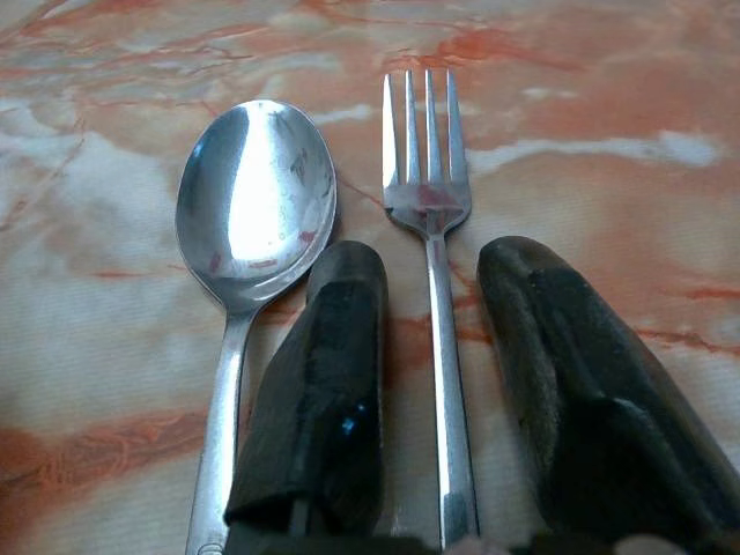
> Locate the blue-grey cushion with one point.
There isn't a blue-grey cushion in this view.
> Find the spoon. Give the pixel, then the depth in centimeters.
(256, 197), 11.2 cm
